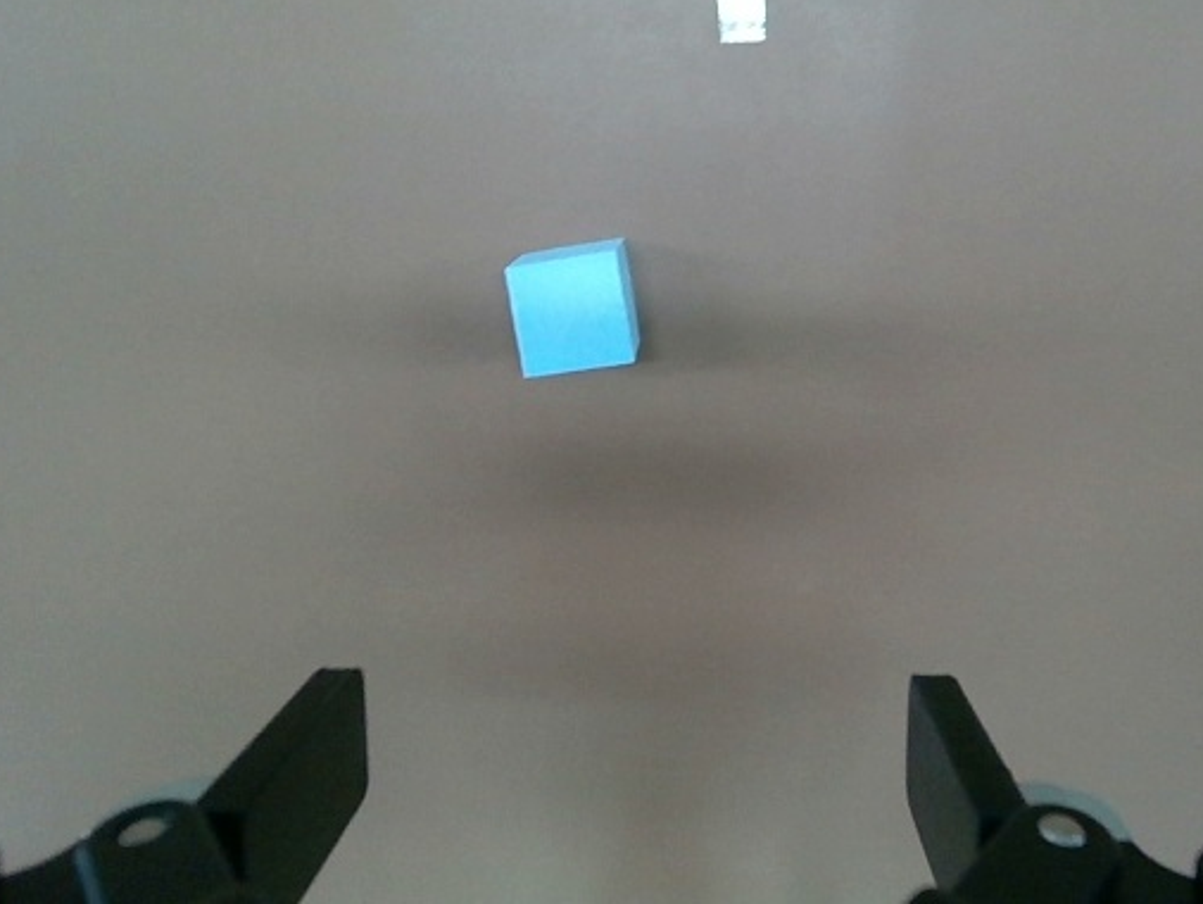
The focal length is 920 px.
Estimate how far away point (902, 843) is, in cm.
64.1
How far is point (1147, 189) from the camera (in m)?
0.528
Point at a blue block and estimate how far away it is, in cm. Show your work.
Position in the image: (574, 291)
Endpoints: (563, 249), (583, 369)
Apparent size = sqrt((583 - 563)^2 + (369 - 249)^2) = 122 px
Physical size ≈ 6.5 cm
Distance = focal length * physical size / apparent size = 920 * 6.5 / 122 = 49.0 cm
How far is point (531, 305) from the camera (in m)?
0.497
